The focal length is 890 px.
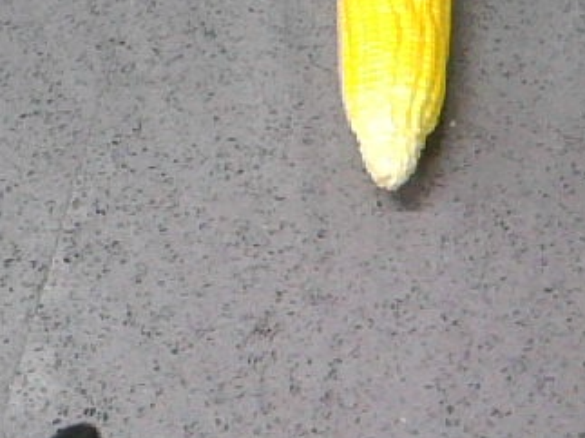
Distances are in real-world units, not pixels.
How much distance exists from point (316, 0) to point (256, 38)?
0.122 ft

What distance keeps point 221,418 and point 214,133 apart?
132 mm

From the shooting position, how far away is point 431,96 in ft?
1.120

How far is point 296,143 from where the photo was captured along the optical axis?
37.3 cm

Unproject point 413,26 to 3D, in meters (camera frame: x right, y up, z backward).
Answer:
(0.048, 0.076, -0.350)

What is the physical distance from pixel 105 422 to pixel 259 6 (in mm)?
217

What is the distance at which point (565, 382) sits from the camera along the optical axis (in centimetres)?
29.4

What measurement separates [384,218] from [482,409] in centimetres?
8.7

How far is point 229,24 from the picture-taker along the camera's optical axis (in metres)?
0.424

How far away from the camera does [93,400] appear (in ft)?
1.012

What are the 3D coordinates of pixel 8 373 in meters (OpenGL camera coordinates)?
(-0.098, -0.054, -0.318)

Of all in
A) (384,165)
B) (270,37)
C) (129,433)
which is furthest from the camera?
(270,37)

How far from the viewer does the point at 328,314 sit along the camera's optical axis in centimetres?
32.0

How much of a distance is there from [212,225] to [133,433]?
88 millimetres

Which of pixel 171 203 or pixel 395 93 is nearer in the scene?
pixel 395 93

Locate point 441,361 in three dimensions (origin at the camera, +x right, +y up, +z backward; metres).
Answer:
(0.051, -0.049, -0.304)

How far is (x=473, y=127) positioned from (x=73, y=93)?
176mm

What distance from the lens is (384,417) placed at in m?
0.293

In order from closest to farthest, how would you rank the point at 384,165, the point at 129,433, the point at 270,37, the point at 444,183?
1. the point at 129,433
2. the point at 384,165
3. the point at 444,183
4. the point at 270,37

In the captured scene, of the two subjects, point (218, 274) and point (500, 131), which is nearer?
point (218, 274)

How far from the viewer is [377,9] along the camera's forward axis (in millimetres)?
355

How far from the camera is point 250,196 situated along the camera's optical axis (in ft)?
1.175

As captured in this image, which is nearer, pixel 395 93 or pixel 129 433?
pixel 129 433
